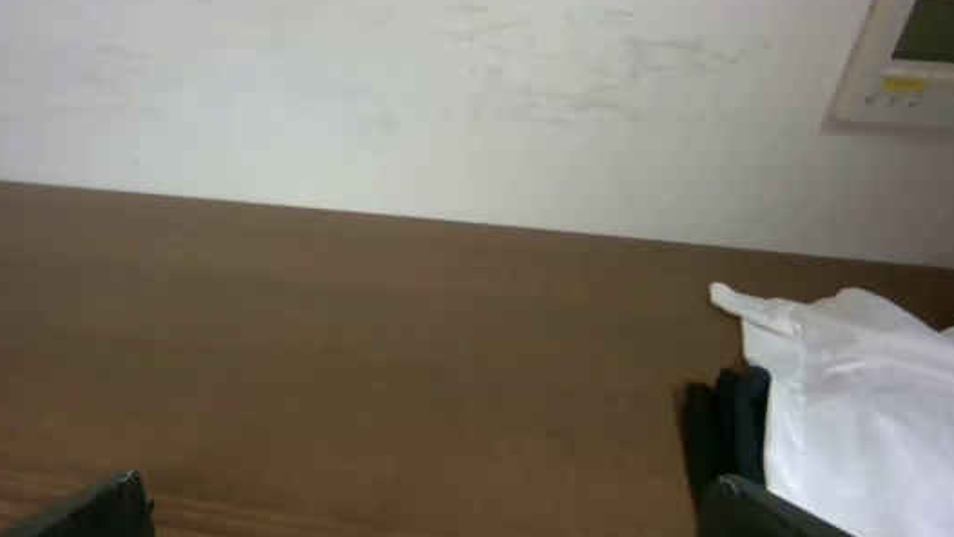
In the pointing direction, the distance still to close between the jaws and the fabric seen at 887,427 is 0.20 meters.
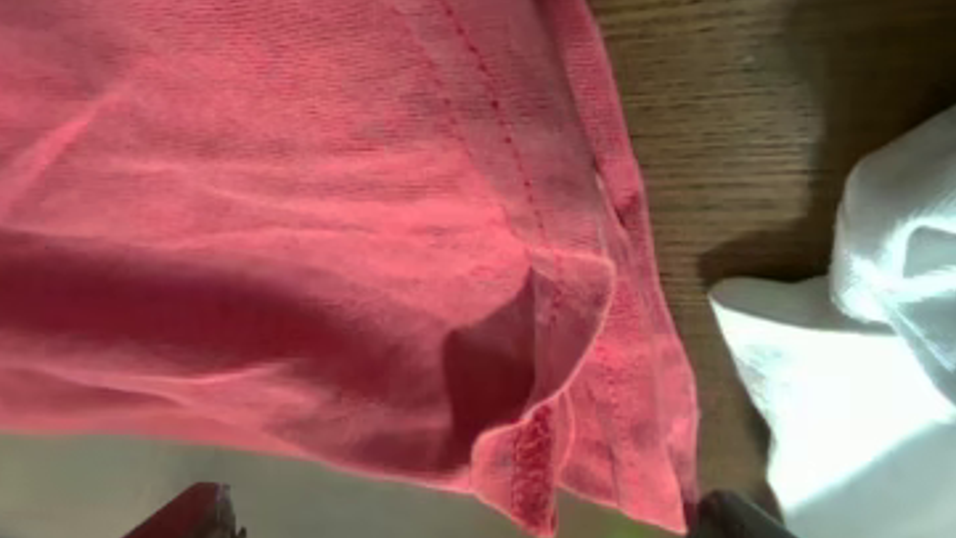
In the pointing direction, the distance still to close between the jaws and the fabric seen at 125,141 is 0.05 meters.
